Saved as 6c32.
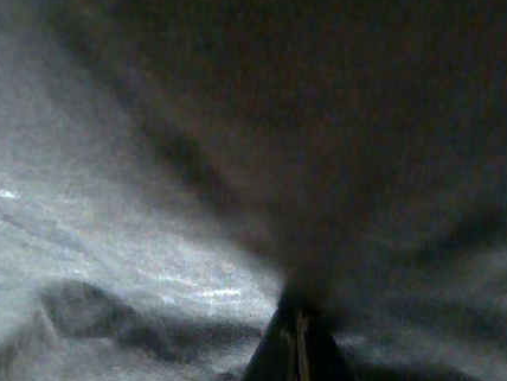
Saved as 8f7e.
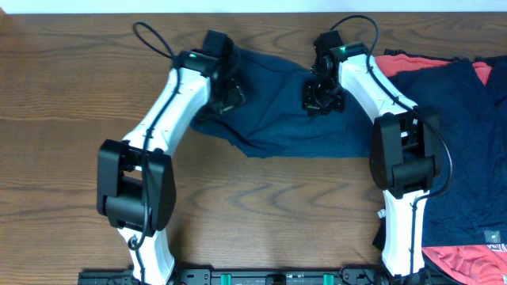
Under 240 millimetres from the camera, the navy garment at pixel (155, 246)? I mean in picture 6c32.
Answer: Yes.
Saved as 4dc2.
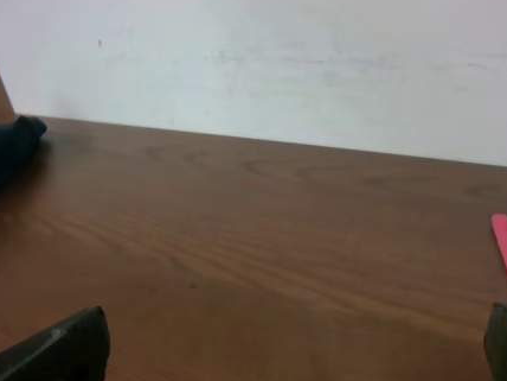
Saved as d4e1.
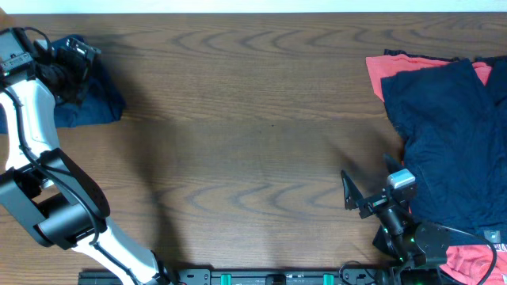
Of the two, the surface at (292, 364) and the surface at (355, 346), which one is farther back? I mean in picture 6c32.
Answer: surface at (355, 346)
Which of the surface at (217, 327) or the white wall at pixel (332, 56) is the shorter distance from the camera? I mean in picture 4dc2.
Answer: surface at (217, 327)
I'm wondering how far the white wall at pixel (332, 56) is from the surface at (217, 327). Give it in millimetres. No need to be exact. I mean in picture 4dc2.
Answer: 430
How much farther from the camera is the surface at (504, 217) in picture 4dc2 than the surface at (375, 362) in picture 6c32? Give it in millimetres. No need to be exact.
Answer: 301
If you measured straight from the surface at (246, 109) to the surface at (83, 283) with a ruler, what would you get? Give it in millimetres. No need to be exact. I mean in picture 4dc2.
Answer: 406
